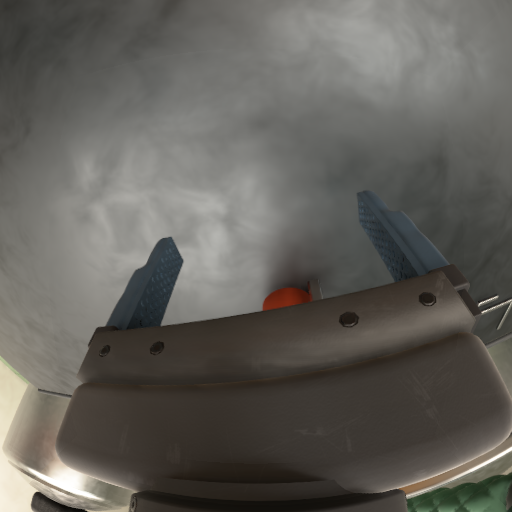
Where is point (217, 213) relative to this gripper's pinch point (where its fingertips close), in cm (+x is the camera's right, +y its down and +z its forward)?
(-4.2, -2.5, 9.8)

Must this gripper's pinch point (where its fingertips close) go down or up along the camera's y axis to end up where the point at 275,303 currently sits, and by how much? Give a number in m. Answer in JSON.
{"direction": "down", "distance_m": 0.068}

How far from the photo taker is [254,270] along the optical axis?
289mm

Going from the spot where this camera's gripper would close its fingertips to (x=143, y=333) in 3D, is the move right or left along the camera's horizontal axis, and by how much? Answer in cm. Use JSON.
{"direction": "left", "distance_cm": 3.8}

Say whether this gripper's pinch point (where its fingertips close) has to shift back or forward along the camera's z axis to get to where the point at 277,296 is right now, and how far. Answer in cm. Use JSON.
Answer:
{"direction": "forward", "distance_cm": 14.2}

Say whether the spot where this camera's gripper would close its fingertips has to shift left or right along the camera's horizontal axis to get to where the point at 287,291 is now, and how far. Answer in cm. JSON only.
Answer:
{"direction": "right", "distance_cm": 3.1}

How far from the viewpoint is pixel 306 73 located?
17.4 cm

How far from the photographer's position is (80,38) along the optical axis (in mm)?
142

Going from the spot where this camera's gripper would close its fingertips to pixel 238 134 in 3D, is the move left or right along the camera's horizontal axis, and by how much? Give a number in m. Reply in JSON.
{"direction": "left", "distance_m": 0.020}

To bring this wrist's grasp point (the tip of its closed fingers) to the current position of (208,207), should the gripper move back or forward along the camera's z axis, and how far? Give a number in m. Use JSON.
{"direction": "forward", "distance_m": 0.094}

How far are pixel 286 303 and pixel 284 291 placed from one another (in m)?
0.02

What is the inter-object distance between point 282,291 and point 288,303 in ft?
0.07

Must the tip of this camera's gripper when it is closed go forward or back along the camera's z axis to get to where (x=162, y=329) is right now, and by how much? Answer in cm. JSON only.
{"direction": "back", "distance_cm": 8.0}

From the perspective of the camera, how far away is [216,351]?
61 mm

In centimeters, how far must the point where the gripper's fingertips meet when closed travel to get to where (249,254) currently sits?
12.6

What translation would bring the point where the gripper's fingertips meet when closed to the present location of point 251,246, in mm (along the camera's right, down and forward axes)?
(-9, 6, 119)

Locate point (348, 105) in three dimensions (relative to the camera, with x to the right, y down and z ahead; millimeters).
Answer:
(77, -126, 187)

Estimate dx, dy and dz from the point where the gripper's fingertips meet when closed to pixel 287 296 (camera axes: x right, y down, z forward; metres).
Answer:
(0.030, 0.061, 0.137)

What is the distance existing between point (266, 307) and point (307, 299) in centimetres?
4.7

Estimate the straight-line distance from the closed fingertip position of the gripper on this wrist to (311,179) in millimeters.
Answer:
103
